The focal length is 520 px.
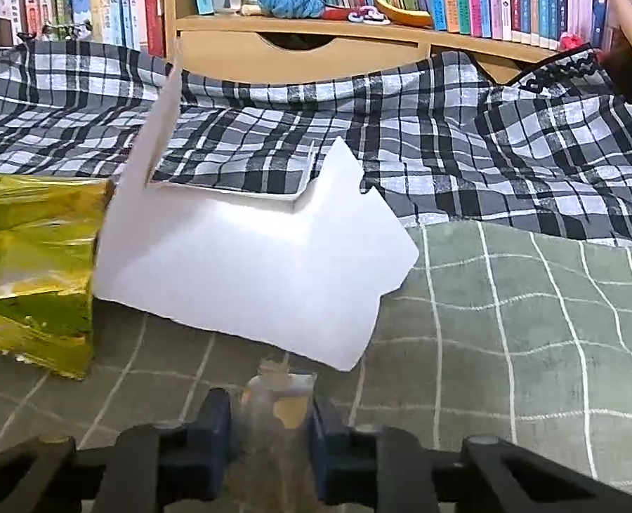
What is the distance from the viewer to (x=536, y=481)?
0.244ft

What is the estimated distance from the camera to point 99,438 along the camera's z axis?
0.156 metres

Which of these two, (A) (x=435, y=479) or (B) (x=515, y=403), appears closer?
(A) (x=435, y=479)

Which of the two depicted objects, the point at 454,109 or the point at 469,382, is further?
the point at 454,109

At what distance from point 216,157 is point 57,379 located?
0.707ft

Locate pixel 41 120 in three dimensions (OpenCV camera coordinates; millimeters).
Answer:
(-268, -138, 455)

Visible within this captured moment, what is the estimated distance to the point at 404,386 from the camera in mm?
186

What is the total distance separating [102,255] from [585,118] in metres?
0.400

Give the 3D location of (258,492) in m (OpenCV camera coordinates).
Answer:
(-0.013, 0.057, 0.117)

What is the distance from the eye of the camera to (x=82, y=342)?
18.0 centimetres

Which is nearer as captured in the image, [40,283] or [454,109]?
[40,283]

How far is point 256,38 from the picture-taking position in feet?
1.535

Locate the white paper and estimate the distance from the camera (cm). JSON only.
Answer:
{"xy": [260, 272], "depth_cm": 20.8}

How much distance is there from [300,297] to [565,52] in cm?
37.1

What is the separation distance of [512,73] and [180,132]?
1.025ft

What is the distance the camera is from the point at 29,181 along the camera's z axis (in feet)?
0.626

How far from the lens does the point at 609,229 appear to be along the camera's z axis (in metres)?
0.286

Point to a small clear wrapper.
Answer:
(277,427)

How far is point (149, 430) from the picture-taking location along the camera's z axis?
0.289 feet
